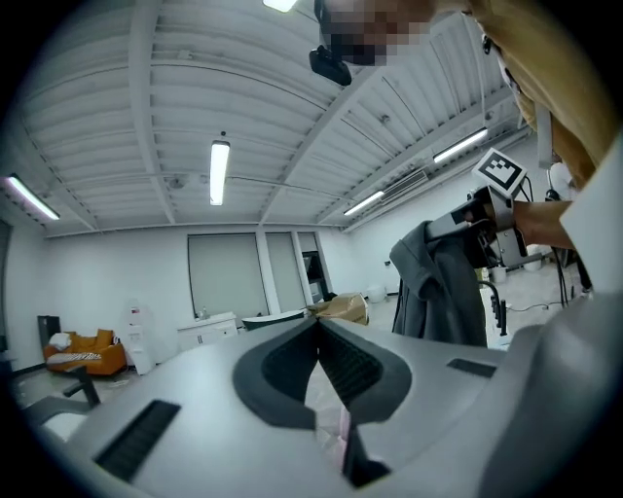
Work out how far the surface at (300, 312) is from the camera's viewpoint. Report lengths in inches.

111.4 in

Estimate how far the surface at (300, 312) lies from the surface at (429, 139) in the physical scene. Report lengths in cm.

399.8 cm

